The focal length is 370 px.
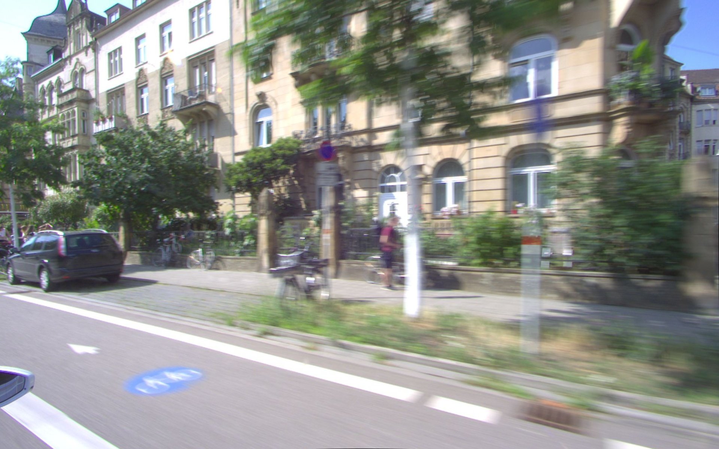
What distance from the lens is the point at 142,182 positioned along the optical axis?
14189 millimetres

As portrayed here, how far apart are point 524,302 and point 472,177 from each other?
24.4ft

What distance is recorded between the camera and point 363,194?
16.2 m

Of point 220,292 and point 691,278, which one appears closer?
point 691,278

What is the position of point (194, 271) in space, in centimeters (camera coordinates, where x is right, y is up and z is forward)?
(-560, -129, 1242)

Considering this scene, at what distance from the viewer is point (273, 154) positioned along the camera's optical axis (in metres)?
16.2

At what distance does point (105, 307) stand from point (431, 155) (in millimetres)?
11644

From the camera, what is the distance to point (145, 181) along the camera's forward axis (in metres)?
14.0

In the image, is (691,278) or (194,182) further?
(194,182)

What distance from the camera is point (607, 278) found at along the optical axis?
6820 millimetres

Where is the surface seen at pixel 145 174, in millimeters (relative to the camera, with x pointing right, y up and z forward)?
(-8136, 2086, 13925)

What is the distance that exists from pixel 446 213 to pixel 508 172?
2625 mm

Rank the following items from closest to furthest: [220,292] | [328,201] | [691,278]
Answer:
[691,278] → [220,292] → [328,201]

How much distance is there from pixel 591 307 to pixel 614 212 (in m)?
1.75

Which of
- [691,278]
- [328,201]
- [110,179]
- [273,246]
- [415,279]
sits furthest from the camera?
[110,179]

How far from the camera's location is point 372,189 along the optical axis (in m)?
16.1

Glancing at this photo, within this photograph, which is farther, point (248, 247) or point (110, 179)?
point (110, 179)

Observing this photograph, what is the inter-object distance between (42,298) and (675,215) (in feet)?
43.7

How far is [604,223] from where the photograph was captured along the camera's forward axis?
6717 mm

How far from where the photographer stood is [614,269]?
280 inches

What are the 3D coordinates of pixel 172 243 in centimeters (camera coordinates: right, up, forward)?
(-720, -45, 1407)

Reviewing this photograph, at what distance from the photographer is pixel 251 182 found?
52.2 ft

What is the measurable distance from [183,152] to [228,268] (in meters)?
7.28
